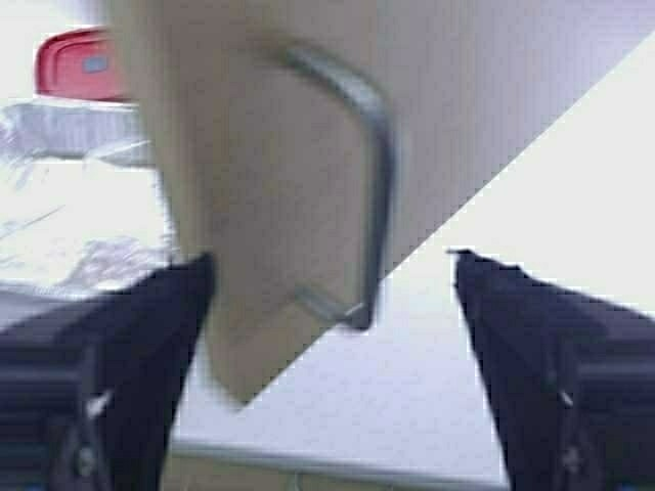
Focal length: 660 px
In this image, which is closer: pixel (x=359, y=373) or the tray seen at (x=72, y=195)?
pixel (x=359, y=373)
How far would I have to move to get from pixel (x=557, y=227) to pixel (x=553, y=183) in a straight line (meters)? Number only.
0.071
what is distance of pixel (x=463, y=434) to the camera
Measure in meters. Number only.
0.580
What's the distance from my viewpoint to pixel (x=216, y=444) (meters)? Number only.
0.559
